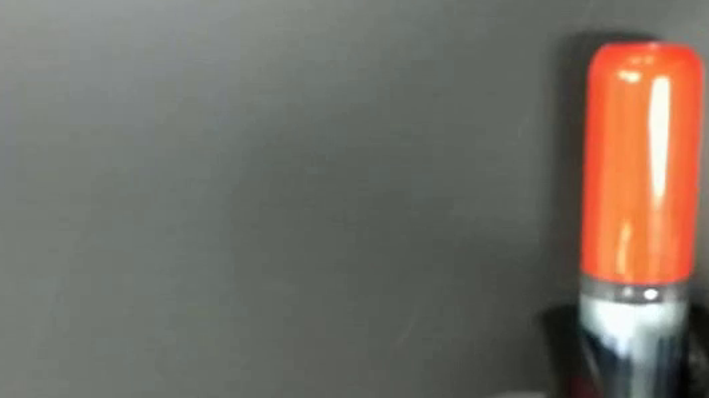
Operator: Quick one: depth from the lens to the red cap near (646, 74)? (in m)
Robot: 0.15 m
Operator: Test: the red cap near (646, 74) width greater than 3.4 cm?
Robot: no
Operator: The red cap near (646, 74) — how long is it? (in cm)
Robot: 4 cm
